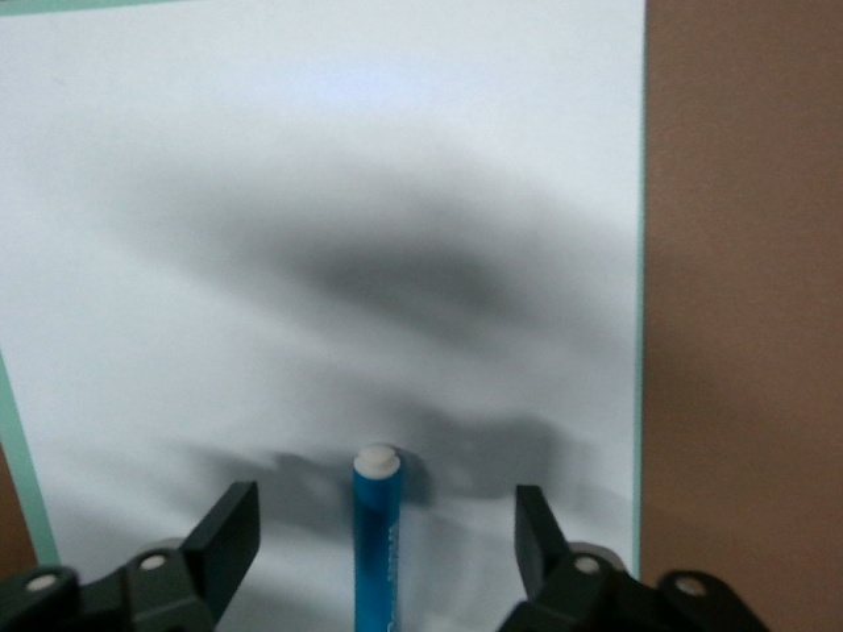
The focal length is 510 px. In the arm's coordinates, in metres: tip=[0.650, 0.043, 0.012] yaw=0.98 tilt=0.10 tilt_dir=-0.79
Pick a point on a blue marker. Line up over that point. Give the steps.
Blue marker: at (378, 540)
Going straight down, the gripper lands at: (391, 502)
Error right in the picture ~ -0.004 m
Error up in the picture ~ -0.014 m
Picture right, in the arm's axes = (cos(yaw), sin(yaw)) = (cos(0.98), sin(0.98)) = (0.557, 0.830)
Picture up, in the arm's axes = (-sin(yaw), cos(yaw)) = (-0.830, 0.557)
Move = error right * picture right + error up * picture up = -0.004 * (0.557, 0.830) + (-0.014) * (-0.830, 0.557) = (0.009, -0.011) m
New position = tip + move = (0.650, 0.043) + (0.009, -0.011) = (0.659, 0.032) m
Length of the move = sqrt(0.009**2 + (-0.011)**2) = 0.014 m
Already lined up (within 0.02 m)? 0.014 < 0.02, so yes
